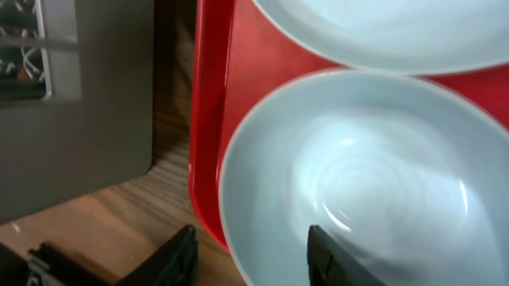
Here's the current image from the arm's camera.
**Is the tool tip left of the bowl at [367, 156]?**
Yes

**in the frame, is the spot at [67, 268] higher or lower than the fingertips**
In the frame, the spot at [67, 268] appears lower than the fingertips.

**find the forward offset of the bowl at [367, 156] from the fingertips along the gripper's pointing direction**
Still 4.5 centimetres.

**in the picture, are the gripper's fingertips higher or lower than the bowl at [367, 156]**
The gripper's fingertips are lower in the picture.

